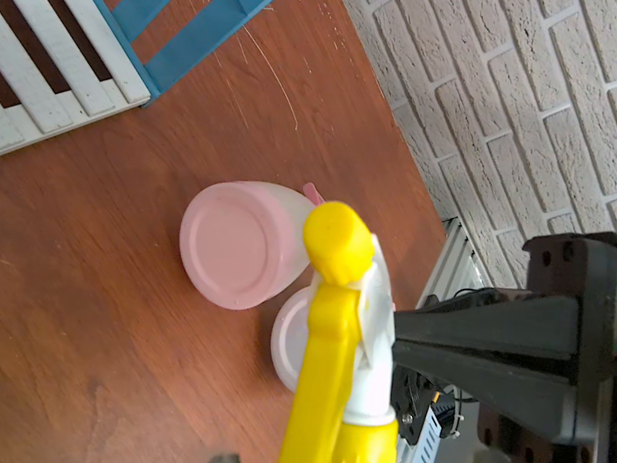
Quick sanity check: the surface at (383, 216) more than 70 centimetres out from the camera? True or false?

False.

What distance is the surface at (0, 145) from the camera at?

25.7 centimetres.

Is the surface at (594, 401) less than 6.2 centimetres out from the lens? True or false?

False.

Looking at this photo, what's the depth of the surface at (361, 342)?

11.0 centimetres.

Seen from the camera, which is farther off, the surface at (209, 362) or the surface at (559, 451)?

The surface at (209, 362).

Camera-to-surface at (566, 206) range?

64.7 centimetres.

